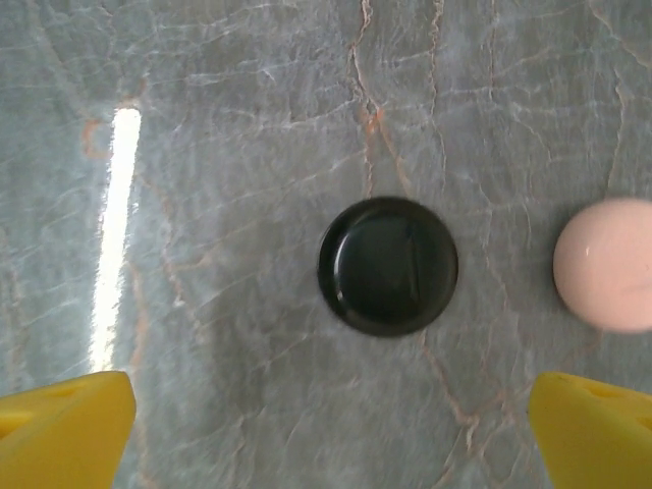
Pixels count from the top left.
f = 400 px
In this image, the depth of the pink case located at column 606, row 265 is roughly 139 mm.
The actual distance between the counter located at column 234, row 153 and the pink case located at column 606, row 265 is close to 138 mm.
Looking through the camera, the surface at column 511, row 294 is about 156 mm away.
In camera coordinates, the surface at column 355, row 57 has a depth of 147 mm.
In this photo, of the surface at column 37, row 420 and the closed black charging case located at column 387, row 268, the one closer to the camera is the surface at column 37, row 420.
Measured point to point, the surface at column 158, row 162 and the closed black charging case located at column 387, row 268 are 90 mm apart.
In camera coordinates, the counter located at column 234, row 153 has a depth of 145 mm.
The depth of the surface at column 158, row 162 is 142 mm.
